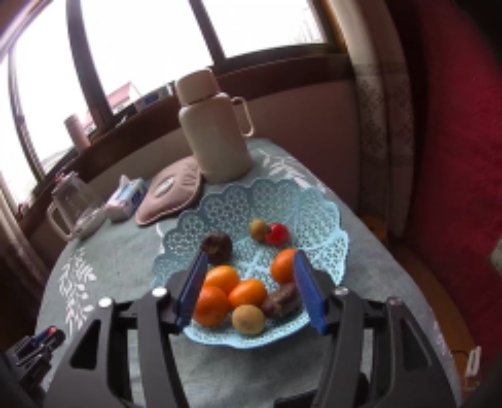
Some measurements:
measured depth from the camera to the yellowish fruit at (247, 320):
13.4 cm.
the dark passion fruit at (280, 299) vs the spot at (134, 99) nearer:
The dark passion fruit at (280, 299).
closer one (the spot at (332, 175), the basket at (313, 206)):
The basket at (313, 206).
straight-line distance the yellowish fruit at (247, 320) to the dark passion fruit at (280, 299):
3.1 cm.
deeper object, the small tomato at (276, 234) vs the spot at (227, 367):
The small tomato at (276, 234).
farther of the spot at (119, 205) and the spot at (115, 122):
The spot at (115, 122).
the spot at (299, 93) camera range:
61.2 cm.
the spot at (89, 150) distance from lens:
51.2 cm.
